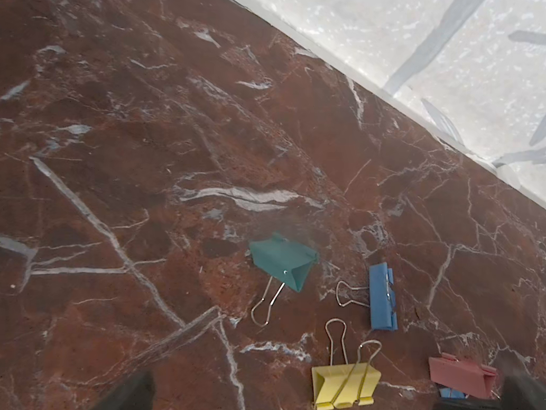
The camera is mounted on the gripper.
If the arm adds an item to the right end of the row formed by the yellow clip seen at x=335, y=393 and the pink clip seen at x=469, y=377, which one does it go next to, the yellow clip seen at x=335, y=393 or the pink clip seen at x=469, y=377?
=> the pink clip
To group a napkin with the pink clip seen at x=469, y=377, which side of the photo, left or right, should it be placed on?
=> right
